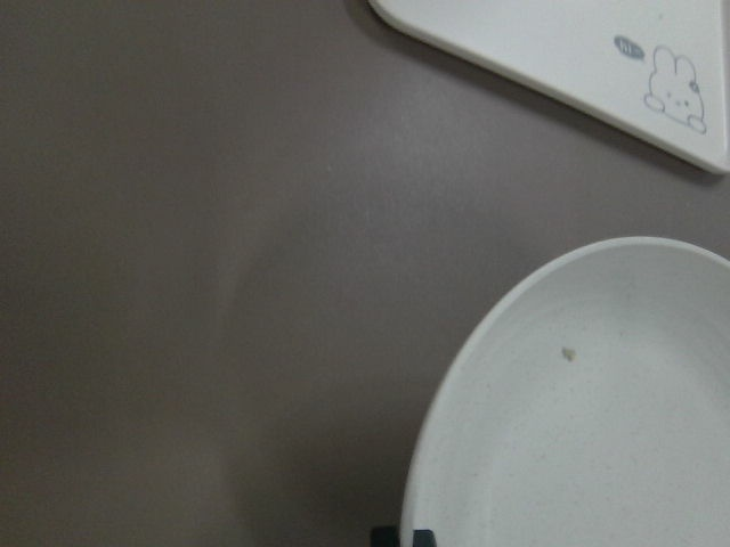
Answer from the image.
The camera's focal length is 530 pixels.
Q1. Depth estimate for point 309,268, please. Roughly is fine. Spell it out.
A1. Two hundred fifty-four millimetres.

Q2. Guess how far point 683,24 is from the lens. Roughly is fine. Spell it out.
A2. Four hundred eight millimetres.

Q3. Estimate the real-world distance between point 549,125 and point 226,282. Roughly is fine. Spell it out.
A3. Two hundred twenty-three millimetres.

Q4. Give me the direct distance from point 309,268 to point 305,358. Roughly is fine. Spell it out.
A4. Forty-three millimetres.

